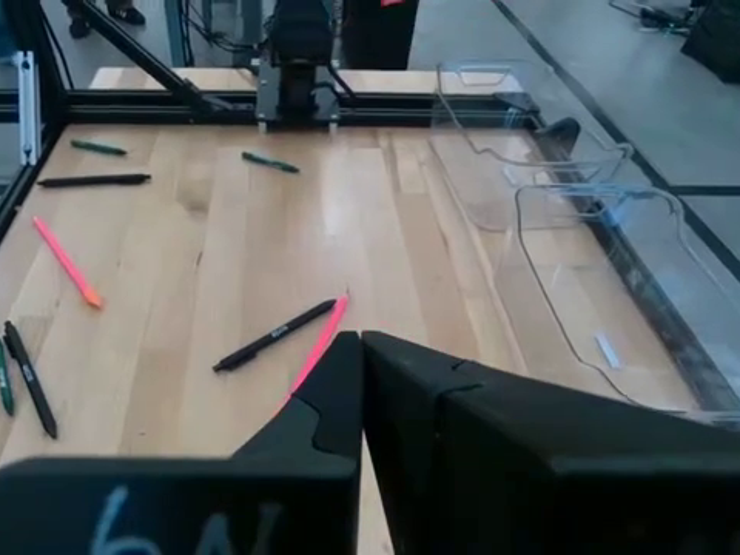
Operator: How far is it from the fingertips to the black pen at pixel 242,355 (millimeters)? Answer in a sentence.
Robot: The separation between the fingertips and the black pen at pixel 242,355 measures 377 millimeters.
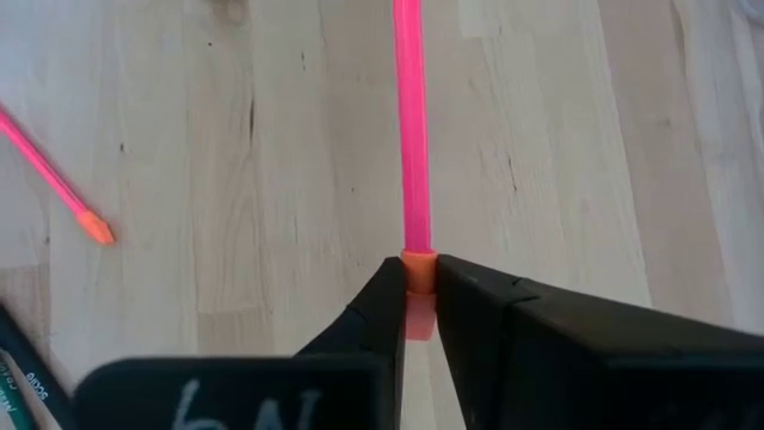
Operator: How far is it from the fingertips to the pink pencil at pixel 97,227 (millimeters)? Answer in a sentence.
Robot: The separation between the fingertips and the pink pencil at pixel 97,227 measures 233 millimeters.
